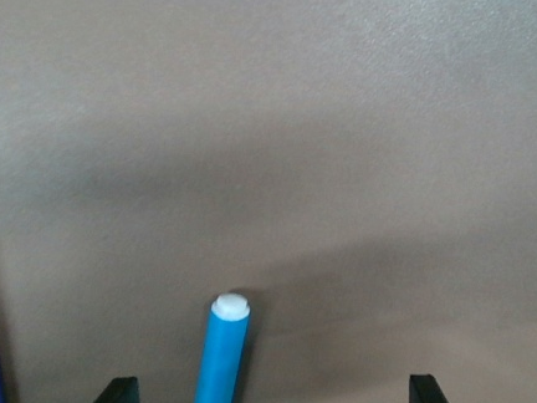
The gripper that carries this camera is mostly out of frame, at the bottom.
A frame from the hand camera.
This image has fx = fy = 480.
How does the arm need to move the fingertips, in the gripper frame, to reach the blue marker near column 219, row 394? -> left by 3 centimetres, then down by 2 centimetres, then forward by 3 centimetres
